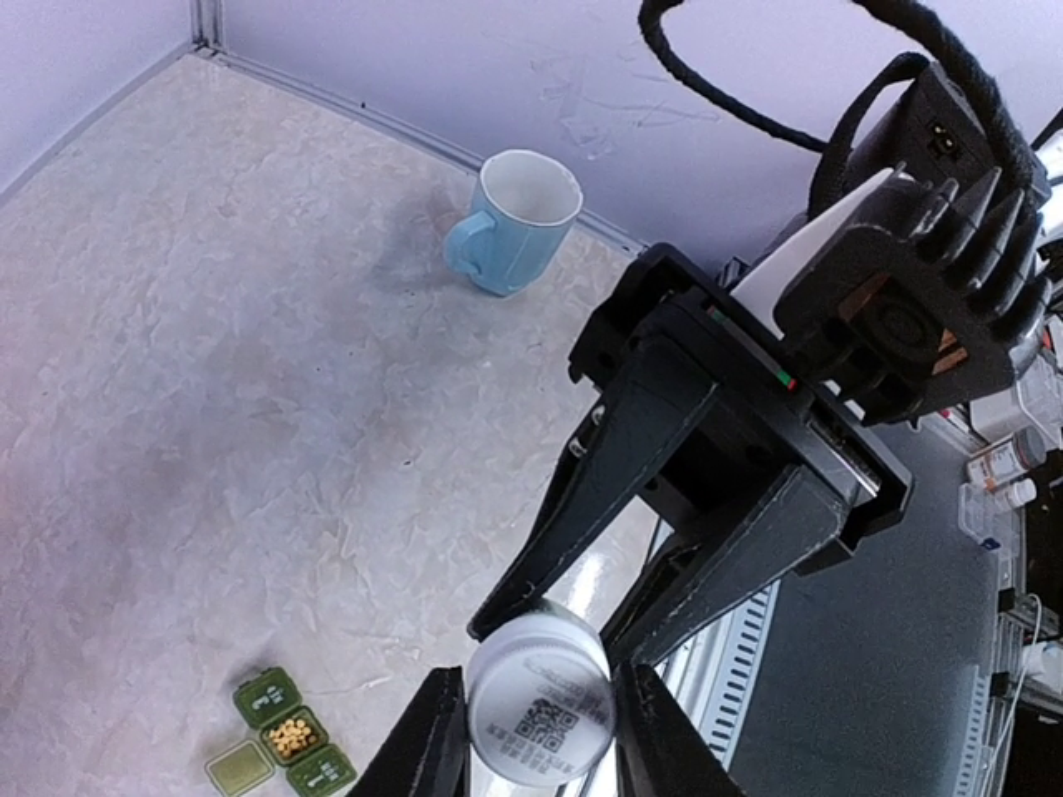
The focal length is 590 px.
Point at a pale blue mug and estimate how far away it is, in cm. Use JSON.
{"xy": [504, 244], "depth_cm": 44.0}
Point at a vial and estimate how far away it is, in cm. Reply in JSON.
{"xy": [1020, 452], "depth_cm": 53.9}
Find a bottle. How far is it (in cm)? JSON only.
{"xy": [540, 689], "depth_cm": 8.6}
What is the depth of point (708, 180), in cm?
56.4
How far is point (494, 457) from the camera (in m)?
0.450
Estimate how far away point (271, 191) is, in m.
0.494
